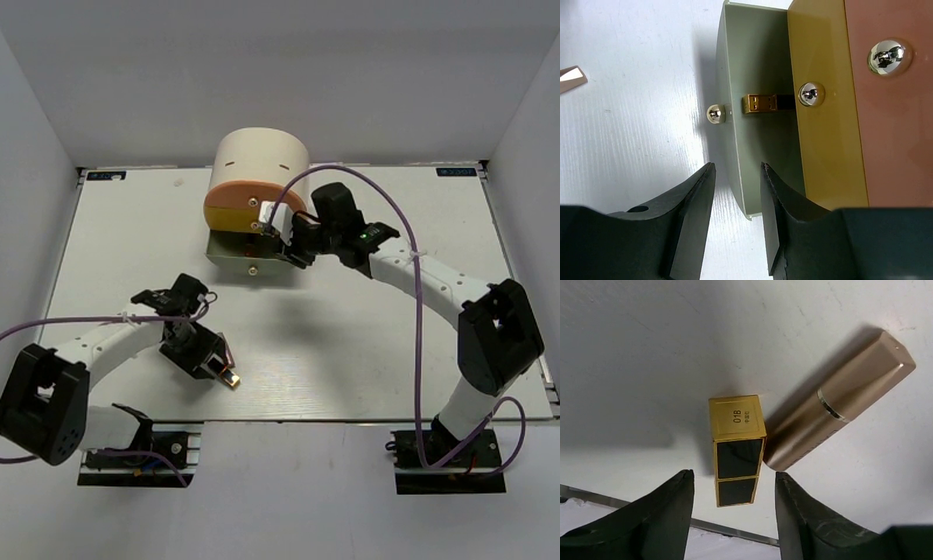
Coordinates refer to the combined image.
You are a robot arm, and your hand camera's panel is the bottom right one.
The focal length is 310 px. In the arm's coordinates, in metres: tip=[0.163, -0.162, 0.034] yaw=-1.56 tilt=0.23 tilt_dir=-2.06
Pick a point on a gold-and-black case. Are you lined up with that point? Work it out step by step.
Gold-and-black case: at (736, 452)
Spot straight below the gripper: (732, 477)
Gap right in the image ≈ 0.003 m
Gap up in the image ≈ 0.021 m
Image right, in the arm's axes = (cos(yaw), sin(yaw)) = (cos(-1.56), sin(-1.56)) = (0.011, -1.000)
Image up, in the arm's axes = (-sin(yaw), cos(yaw)) = (1.000, 0.011)
Move = gap right × image right + gap up × image up = 0.003 × (0.011, -1.000) + 0.021 × (1.000, 0.011) = (0.021, -0.003) m
Target = tip + move = (0.163, -0.162) + (0.021, -0.003) = (0.184, -0.165) m
Distance to move = √(0.021² + (-0.003)²) = 0.021 m
Lined up (within 0.02 m)? 0.021 ≥ 0.02, so no
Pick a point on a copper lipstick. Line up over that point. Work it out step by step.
Copper lipstick: at (836, 401)
Spot straight below the gripper: (732, 477)
Gap right in the image ≈ 0.045 m
Gap up in the image ≈ 0.040 m
Image right, in the arm's axes = (cos(yaw), sin(yaw)) = (cos(-1.56), sin(-1.56)) = (0.011, -1.000)
Image up, in the arm's axes = (-sin(yaw), cos(yaw)) = (1.000, 0.011)
Move = gap right × image right + gap up × image up = 0.045 × (0.011, -1.000) + 0.040 × (1.000, 0.011) = (0.040, -0.045) m
Target = tip + move = (0.163, -0.162) + (0.040, -0.045) = (0.203, -0.207) m
Distance to move = √(0.040² + (-0.045)²) = 0.060 m
Already lined up (within 0.02 m)? 0.060 ≥ 0.02, so no
